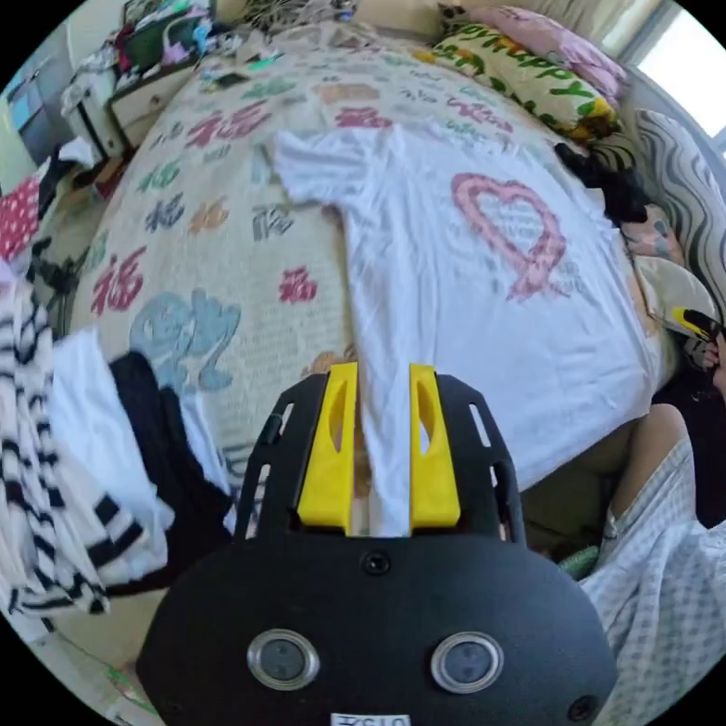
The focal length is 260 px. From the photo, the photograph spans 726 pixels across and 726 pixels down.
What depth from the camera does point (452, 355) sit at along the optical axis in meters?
0.34

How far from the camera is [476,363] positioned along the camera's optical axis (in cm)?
34.2

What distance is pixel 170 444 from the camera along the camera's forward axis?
21.7 centimetres

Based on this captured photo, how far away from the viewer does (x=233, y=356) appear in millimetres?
316

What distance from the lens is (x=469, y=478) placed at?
0.07m

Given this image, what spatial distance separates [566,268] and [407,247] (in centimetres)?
35.0

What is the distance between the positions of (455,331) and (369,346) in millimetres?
127

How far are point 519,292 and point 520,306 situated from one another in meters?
0.03

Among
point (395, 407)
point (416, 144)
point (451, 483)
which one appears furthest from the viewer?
point (416, 144)

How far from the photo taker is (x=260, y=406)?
1.000 ft

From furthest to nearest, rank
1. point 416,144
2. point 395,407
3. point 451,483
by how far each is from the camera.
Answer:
1. point 416,144
2. point 395,407
3. point 451,483

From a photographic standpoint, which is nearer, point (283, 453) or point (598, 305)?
point (283, 453)

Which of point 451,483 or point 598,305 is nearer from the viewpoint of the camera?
point 451,483

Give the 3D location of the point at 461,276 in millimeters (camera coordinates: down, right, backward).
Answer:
(-134, 150, -369)

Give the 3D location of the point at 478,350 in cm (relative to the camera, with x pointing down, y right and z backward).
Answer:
(-1.8, 16.4, -34.7)

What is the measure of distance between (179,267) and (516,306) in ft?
1.76

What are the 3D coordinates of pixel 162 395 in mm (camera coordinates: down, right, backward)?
(36, -221, -238)

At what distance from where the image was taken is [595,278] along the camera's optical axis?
0.42 m

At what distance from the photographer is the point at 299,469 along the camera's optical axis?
0.241 ft

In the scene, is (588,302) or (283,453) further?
(588,302)

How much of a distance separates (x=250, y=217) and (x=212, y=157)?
0.25 m

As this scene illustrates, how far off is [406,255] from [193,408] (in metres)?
0.36

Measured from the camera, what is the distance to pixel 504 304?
0.37 meters
